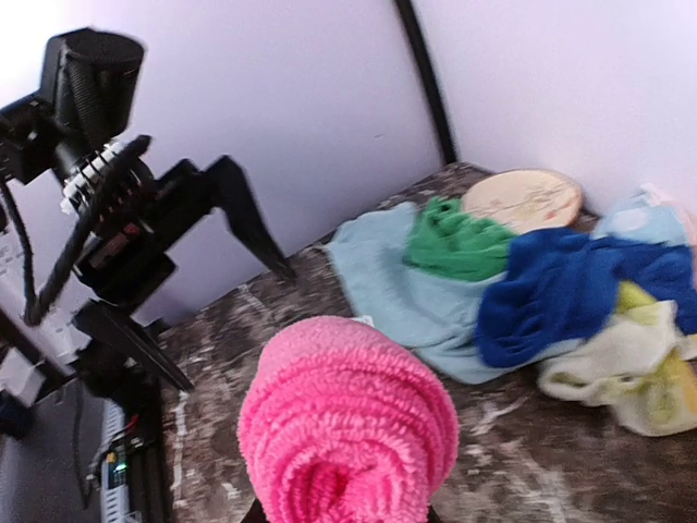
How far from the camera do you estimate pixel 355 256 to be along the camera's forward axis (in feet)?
1.818

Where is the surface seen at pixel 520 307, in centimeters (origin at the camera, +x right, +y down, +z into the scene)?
(20.4, 5.1, 38.5)

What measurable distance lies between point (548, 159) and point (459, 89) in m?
0.233

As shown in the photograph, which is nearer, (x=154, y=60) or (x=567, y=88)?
(x=567, y=88)

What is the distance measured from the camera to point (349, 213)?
77.3 centimetres

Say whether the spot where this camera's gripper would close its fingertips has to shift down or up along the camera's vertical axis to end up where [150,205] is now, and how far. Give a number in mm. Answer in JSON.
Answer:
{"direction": "up", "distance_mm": 86}

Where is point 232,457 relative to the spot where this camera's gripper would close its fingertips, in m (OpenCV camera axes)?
(-0.127, 0.181, 0.300)

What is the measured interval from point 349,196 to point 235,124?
0.273m

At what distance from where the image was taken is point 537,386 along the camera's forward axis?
1.088 feet

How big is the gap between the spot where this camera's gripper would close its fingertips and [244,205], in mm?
162

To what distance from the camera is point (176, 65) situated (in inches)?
20.62

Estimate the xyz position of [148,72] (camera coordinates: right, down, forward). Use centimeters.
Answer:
(-31.3, -31.4, 50.8)

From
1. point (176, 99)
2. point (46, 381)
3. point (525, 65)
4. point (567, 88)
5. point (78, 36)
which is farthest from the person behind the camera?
point (46, 381)

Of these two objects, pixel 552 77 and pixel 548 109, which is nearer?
pixel 552 77

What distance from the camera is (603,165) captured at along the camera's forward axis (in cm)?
44.6

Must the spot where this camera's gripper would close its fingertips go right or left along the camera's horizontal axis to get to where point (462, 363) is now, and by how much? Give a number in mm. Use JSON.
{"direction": "right", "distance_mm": 129}

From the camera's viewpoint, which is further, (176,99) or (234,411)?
(176,99)

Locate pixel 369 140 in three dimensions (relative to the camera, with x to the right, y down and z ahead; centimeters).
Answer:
(6.3, -24.8, 72.6)

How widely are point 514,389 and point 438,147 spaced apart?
60.6 centimetres

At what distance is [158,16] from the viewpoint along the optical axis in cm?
47.2

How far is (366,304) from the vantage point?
0.496 meters

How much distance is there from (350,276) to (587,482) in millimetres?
406

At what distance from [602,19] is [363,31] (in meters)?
0.444

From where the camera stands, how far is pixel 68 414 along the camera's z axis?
1.808 feet

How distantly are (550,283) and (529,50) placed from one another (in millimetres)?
365

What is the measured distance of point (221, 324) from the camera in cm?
61.1

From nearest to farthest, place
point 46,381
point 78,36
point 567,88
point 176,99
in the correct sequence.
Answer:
point 78,36 < point 567,88 < point 176,99 < point 46,381
